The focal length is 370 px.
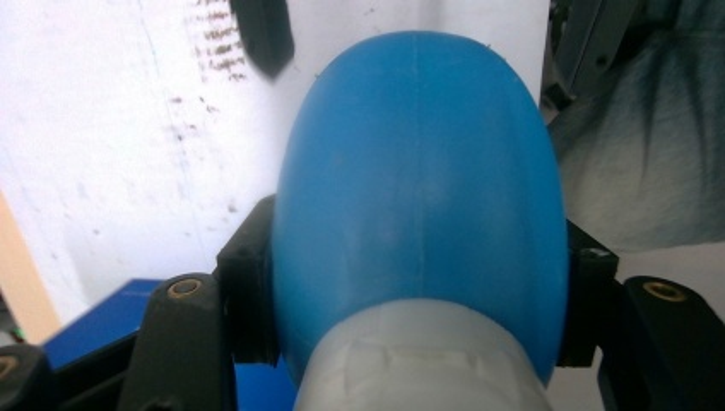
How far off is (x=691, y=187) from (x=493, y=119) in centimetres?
41.7

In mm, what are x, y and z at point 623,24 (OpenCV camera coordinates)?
(73, -51, 104)

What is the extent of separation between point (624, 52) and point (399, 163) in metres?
0.490

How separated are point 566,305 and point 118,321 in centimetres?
36.1

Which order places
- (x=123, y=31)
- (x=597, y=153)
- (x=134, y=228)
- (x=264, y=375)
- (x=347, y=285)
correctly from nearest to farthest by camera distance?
(x=347, y=285) → (x=264, y=375) → (x=123, y=31) → (x=134, y=228) → (x=597, y=153)

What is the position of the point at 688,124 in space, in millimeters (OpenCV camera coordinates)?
(314, -79, 355)

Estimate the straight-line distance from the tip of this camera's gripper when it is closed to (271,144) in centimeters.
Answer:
22.4

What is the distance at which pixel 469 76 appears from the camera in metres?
0.073

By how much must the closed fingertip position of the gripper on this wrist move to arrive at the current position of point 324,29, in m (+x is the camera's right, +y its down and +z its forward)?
(-0.038, -0.137, 0.160)

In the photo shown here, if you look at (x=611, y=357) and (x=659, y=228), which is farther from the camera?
(x=659, y=228)

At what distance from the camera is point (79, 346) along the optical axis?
0.960ft

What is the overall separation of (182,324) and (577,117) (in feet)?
1.551

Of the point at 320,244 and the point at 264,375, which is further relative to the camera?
the point at 264,375

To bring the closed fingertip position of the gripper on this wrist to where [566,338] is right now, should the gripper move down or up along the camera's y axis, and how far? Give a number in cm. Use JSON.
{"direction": "down", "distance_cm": 2.0}

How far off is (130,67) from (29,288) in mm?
301

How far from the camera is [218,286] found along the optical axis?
73mm

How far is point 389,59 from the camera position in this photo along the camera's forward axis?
74 mm

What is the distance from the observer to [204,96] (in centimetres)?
30.4

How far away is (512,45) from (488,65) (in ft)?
0.717

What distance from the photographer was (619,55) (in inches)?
16.90

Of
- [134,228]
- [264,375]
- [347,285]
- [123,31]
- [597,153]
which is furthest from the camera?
[597,153]

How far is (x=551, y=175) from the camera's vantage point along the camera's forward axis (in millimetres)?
71

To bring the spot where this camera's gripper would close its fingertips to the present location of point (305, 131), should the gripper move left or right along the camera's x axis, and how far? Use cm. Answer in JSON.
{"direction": "left", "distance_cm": 2.1}

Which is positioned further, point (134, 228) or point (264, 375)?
point (134, 228)

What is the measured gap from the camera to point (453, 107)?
2.74 inches

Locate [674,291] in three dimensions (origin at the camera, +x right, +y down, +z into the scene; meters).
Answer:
(0.058, 0.016, 0.069)

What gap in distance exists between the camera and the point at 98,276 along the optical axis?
0.394m
